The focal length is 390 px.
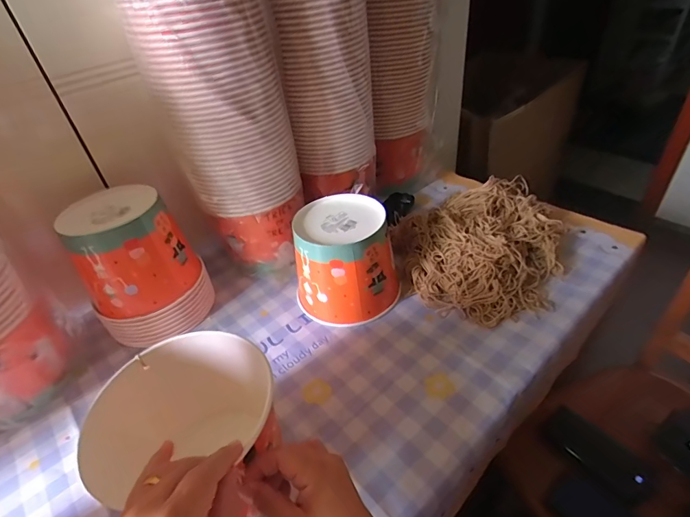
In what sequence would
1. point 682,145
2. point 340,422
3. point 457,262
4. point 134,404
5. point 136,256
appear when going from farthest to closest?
point 682,145, point 457,262, point 136,256, point 340,422, point 134,404

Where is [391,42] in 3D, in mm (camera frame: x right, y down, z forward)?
(77, -361, 656)

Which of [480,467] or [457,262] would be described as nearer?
[480,467]

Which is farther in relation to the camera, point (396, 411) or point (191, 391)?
point (396, 411)

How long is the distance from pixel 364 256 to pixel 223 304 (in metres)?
0.26

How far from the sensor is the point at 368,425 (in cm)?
44.7

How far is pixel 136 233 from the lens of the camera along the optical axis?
51.2 cm

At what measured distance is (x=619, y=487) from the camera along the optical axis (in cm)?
61.3

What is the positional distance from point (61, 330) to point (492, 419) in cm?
56.5

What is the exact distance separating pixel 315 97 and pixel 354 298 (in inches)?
11.91

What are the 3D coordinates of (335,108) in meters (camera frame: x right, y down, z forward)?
(-0.015, -0.228, 0.595)

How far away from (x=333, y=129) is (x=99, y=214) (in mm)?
355

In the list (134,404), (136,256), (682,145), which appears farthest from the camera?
(682,145)

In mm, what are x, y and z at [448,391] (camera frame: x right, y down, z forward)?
(123, 159, 468)

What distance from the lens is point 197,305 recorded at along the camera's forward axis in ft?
1.97

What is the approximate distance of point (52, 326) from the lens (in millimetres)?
513

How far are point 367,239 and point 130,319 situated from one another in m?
0.35

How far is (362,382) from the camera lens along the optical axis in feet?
1.61

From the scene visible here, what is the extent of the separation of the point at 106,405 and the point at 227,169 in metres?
0.32

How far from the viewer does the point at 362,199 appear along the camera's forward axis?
576 mm

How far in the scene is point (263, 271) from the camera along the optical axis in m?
0.66

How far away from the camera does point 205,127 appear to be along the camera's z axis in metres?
0.50

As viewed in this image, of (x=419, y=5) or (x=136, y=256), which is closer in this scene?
(x=136, y=256)
